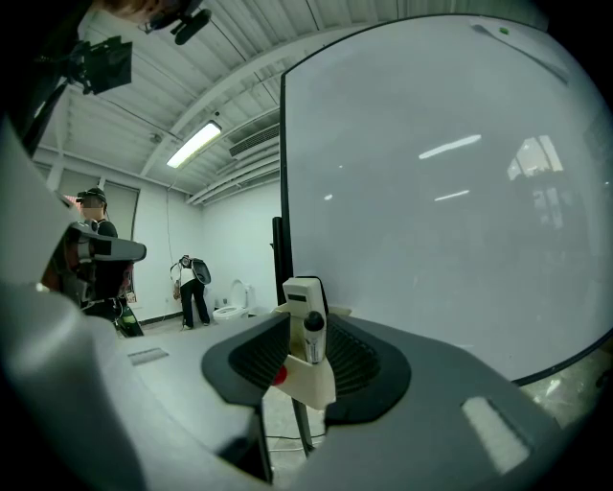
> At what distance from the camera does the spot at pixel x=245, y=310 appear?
~194.9 centimetres
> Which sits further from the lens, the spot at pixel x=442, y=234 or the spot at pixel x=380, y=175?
The spot at pixel x=380, y=175
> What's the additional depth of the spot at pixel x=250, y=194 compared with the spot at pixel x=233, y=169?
~33.8 centimetres
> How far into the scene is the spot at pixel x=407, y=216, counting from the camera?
~16.6 centimetres
